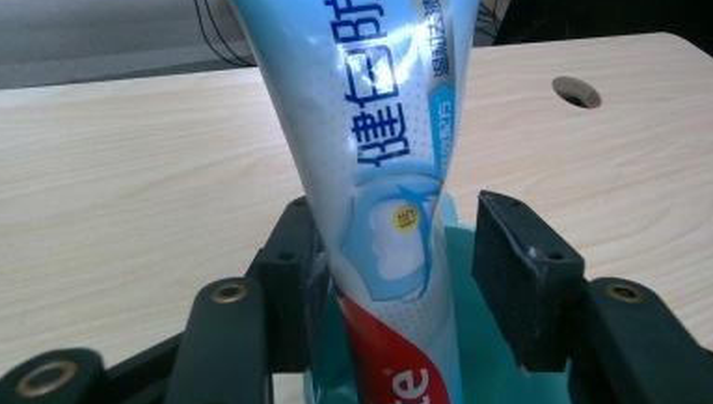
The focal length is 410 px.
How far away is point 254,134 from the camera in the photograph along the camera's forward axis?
0.285 m

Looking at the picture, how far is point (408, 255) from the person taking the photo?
7.7 centimetres

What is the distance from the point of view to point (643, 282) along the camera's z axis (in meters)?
0.255

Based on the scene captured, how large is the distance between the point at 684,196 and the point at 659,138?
0.070 metres

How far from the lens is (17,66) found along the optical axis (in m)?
1.191

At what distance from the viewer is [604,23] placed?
1.203 m

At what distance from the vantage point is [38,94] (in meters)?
0.280

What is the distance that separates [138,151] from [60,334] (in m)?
0.119

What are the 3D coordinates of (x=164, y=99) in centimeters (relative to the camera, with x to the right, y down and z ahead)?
(-13.9, -7.5, 29.5)

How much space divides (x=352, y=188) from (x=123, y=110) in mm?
272

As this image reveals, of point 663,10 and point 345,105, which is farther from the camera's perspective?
point 663,10

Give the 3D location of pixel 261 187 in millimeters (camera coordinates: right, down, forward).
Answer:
(-60, -9, 258)

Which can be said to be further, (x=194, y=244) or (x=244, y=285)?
(x=194, y=244)

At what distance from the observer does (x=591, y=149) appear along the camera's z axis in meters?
0.333

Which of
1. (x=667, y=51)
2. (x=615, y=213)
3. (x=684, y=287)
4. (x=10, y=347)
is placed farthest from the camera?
(x=667, y=51)

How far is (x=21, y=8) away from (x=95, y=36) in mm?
254

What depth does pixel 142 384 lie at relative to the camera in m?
0.064

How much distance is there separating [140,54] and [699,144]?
1.442 m

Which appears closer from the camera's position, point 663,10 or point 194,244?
point 194,244

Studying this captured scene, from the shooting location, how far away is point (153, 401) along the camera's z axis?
6.3 centimetres

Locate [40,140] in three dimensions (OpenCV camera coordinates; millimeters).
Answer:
(-199, -39, 256)

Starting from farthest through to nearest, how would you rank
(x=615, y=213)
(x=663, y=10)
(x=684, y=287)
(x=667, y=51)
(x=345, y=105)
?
1. (x=663, y=10)
2. (x=667, y=51)
3. (x=615, y=213)
4. (x=684, y=287)
5. (x=345, y=105)

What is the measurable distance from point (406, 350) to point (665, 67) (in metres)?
0.526
